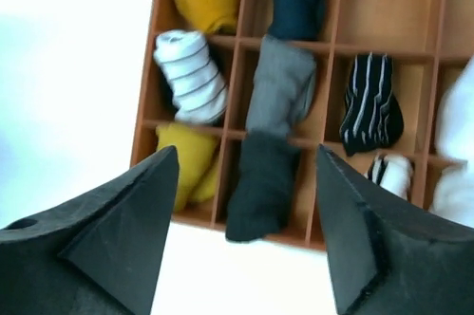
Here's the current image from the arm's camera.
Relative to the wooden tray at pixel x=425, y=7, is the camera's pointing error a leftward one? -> yes
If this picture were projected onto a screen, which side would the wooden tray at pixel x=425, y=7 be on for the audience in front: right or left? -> right
